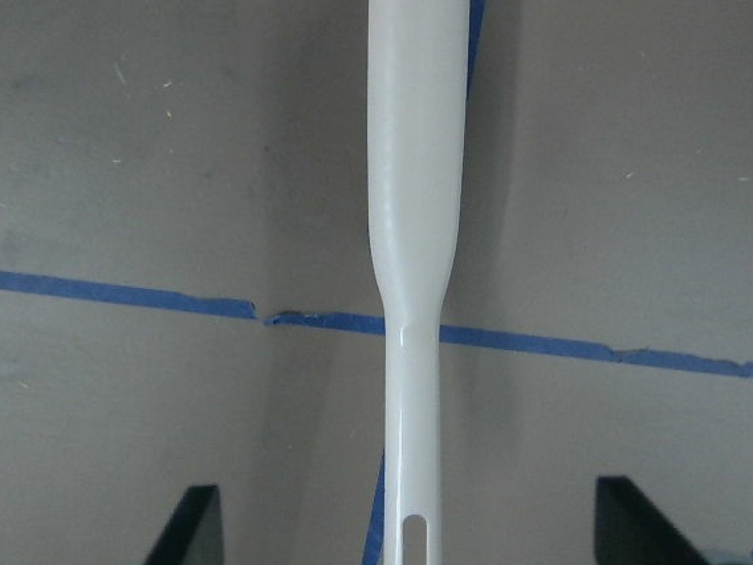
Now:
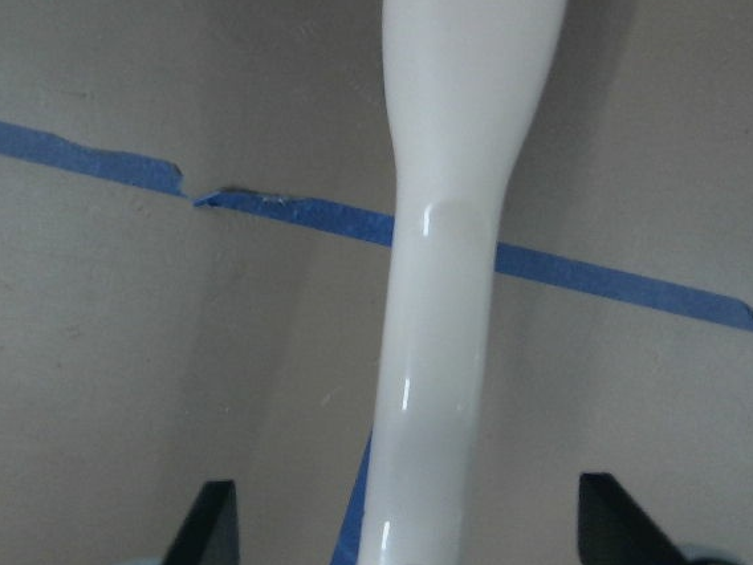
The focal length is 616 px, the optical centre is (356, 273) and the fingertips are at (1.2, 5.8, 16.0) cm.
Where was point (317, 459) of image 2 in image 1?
[350, 473]
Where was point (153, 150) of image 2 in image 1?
[237, 295]
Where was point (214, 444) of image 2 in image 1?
[283, 471]
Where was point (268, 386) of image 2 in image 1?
[315, 429]
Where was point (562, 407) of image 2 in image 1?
[502, 423]
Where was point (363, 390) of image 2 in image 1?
[375, 425]
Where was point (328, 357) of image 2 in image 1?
[351, 407]
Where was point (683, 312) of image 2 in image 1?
[568, 355]
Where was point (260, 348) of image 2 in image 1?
[308, 406]
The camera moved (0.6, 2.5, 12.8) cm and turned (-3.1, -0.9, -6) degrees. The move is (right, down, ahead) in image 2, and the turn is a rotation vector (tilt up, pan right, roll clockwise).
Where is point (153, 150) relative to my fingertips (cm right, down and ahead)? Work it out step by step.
In image 1: (237, 295)
Lens distortion: small
With the camera's turn undone = (237, 295) rotated by (3.1, 0.9, 6) degrees = (247, 250)
Parallax in y = 250 - 150 = 100 px
Pixels from centre = 250 - 273 = -23 px
Depth = (focal length * move down - pixels from centre * move ahead) / parallax = (616 * 2.5 - (-23) * 12.8) / 100 = (1540 - (-294.4)) / 100 = 1834.4 / 100 = 18.3 cm
Right of the camera = (x - centre x) * depth / focal length = (153 - 356) * 18.3 / 616 = -6.0 cm
Down from the camera = (y - centre y) * depth / focal length = (150 - 273) * 18.3 / 616 = -3.7 cm
From the fingertips = (right, down, depth) - fingertips = (-6.0, -3.7, 18.3) - (1.2, 5.8, 16.0) = (-7.2, -9.5, 2.3) cm
Between the fingers? no
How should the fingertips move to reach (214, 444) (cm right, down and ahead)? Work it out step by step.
In image 1: (283, 471)
Lens distortion: small
With the camera's turn undone = (283, 471) rotated by (3.1, 0.9, 6) degrees = (276, 427)
Parallax in x = 276 - 214 = 62 px
Pixels from centre = 276 - 356 = -80 px
Depth = (focal length * move right - pixels from centre * move ahead) / parallax = (616 * 0.6 - (-80) * 12.8) / 62 = (369.6 - (-1024)) / 62 = 1393.6 / 62 = 22.5 cm
Right of the camera = (x - centre x) * depth / focal length = (214 - 356) * 22.5 / 616 = -5.2 cm
Down from the camera = (y - centre y) * depth / focal length = (444 - 273) * 22.5 / 616 = 6.2 cm
From the fingertips = (right, down, depth) - fingertips = (-5.2, 6.2, 22.5) - (1.2, 5.8, 16.0) = (-6.4, 0.4, 6.5) cm
Between the fingers? no
